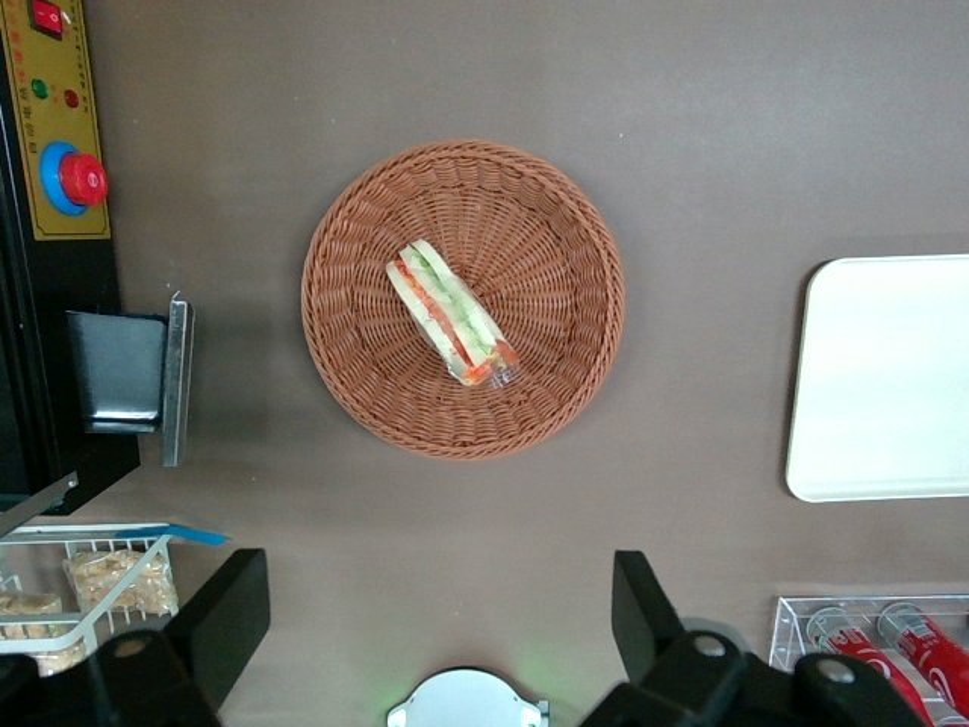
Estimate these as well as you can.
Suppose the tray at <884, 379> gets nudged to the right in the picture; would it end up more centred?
no
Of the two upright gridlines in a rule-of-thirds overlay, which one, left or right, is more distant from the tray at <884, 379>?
left
